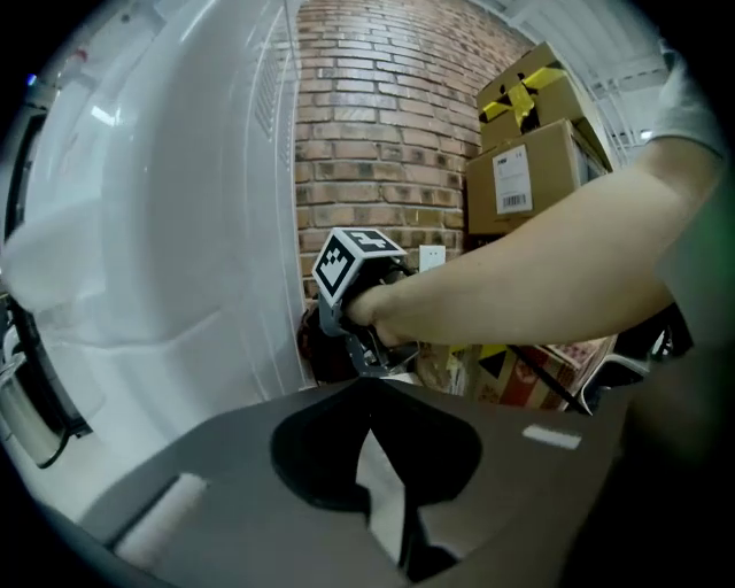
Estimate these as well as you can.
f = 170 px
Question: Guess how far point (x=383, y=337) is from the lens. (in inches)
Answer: Around 6.9 in.

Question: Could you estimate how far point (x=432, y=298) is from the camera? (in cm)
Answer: Around 12.6 cm.

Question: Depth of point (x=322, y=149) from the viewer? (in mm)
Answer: Around 366 mm.

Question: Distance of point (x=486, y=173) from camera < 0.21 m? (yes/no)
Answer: No.

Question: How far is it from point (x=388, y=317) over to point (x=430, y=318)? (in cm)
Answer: Around 4.2 cm.

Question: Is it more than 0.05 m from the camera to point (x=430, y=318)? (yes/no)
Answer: Yes.

